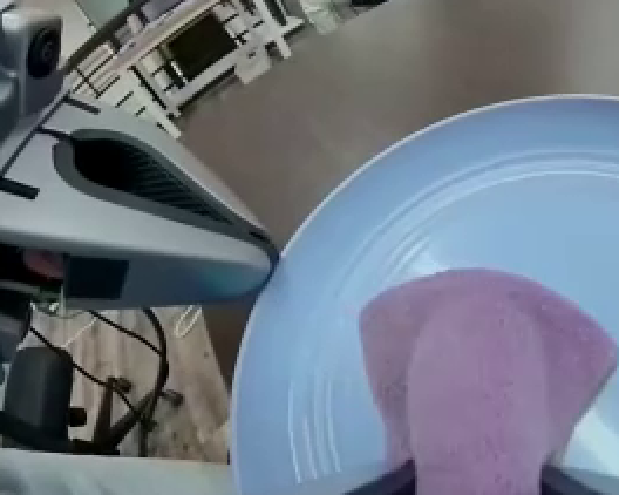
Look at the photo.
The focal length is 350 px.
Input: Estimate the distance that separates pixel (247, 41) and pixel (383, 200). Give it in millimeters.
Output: The distance is about 3733 mm.
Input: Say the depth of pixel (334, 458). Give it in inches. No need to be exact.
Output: It's about 5 in away.
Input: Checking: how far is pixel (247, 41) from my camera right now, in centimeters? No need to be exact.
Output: Its depth is about 334 cm.
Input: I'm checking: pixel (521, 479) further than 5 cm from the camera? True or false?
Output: true
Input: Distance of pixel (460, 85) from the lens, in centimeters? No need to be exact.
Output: 25 cm or so.
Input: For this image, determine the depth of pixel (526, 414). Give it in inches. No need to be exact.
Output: About 3 in.
